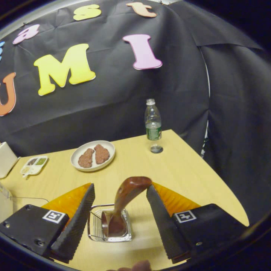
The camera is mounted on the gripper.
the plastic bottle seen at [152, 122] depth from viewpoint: 431 mm.
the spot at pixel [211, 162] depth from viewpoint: 855 mm.
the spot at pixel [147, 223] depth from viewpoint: 219 mm.
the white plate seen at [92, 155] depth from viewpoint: 513 mm.
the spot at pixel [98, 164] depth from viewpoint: 450 mm.
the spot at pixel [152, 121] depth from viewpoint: 431 mm.
